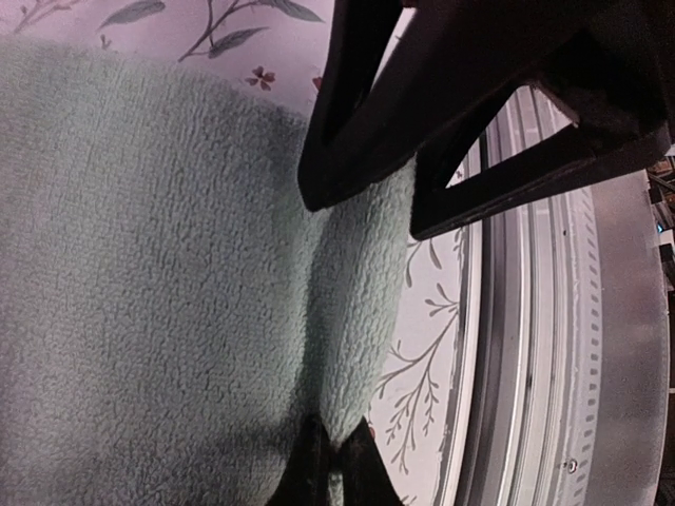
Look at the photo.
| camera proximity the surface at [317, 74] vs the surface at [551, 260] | surface at [317, 74] |
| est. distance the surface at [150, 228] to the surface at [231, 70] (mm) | 64 |
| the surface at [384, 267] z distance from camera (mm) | 94 |
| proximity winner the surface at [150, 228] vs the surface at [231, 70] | surface at [150, 228] |
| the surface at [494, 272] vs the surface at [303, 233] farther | surface at [494, 272] |
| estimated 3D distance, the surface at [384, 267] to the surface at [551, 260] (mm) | 152 |
